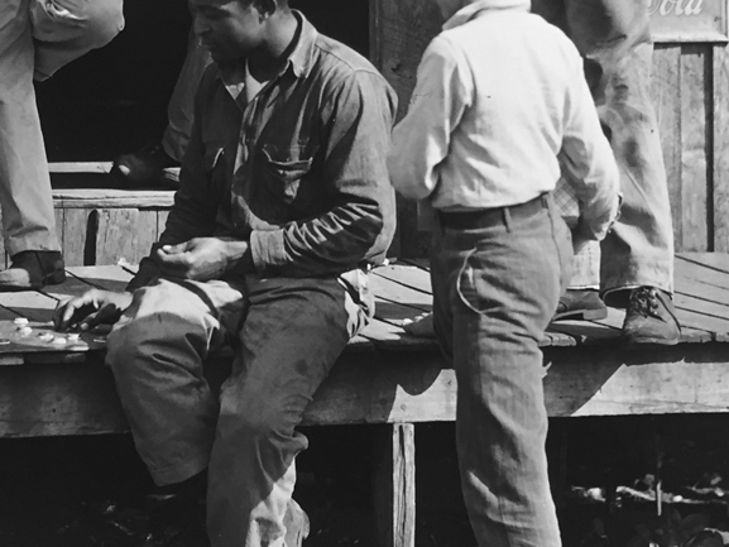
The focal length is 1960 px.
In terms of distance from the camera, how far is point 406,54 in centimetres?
674

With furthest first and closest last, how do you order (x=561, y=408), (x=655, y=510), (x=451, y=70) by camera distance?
(x=655, y=510), (x=561, y=408), (x=451, y=70)

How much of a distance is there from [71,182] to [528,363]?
11.8ft

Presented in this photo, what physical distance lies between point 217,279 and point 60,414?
57 centimetres

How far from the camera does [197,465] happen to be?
5141 mm

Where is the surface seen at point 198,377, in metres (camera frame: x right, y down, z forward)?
(-0.43, 0.27, 5.15)

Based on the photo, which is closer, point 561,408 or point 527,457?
point 527,457

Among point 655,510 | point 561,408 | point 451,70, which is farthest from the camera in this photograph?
point 655,510

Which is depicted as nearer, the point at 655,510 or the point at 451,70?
the point at 451,70

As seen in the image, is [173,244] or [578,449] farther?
[578,449]

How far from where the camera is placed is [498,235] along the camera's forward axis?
183 inches

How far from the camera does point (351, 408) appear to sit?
5.50 m

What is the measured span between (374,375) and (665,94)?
203cm

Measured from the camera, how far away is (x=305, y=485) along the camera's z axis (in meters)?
7.44

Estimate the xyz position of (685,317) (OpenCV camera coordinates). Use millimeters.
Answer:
(934, 127, 5795)

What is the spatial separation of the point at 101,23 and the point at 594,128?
6.55ft

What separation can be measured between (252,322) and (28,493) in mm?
2374

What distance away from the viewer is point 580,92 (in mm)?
4692

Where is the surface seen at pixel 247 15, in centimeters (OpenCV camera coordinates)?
(-30, -67, 506)

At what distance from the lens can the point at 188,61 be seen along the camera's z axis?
7211 mm

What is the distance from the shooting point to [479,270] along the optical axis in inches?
183

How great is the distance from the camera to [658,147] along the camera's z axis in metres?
5.74

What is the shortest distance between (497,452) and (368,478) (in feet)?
9.90
